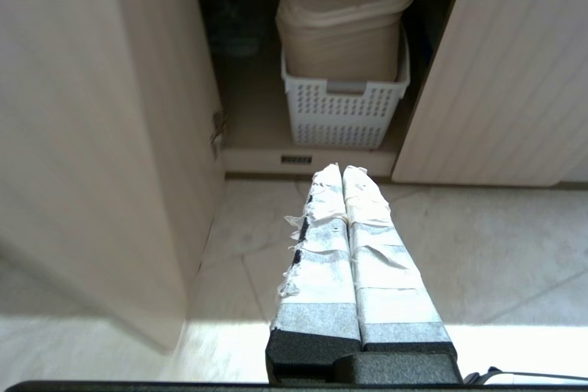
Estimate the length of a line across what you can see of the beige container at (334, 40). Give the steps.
True size ≈ 23.4 cm
Edges: (281, 40), (399, 40)
Size in pixels = 399 − 281 = 118 px
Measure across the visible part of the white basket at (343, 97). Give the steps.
True size ≈ 25.0 cm
Edges: (288, 106), (405, 89)
Size in pixels = √((405 − 288)² + (106 − 89)²) = 118 px
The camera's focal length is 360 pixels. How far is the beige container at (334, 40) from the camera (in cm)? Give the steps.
Distance from the camera = focal length × true size ÷ size in pixels = 360 × 23.4 ÷ 118 = 71.4 cm
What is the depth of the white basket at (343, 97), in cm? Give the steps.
Distance from the camera = focal length × true size ÷ size in pixels = 360 × 25.0 ÷ 118 = 76.3 cm
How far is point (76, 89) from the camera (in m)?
0.353
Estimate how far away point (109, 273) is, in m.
0.440
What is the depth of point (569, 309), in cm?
75.2
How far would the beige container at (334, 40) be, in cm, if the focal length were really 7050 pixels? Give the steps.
Distance from the camera = focal length × true size ÷ size in pixels = 7050 × 23.4 ÷ 118 = 1398.1 cm
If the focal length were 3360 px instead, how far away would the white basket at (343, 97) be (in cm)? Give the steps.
Distance from the camera = focal length × true size ÷ size in pixels = 3360 × 25.0 ÷ 118 = 711.9 cm
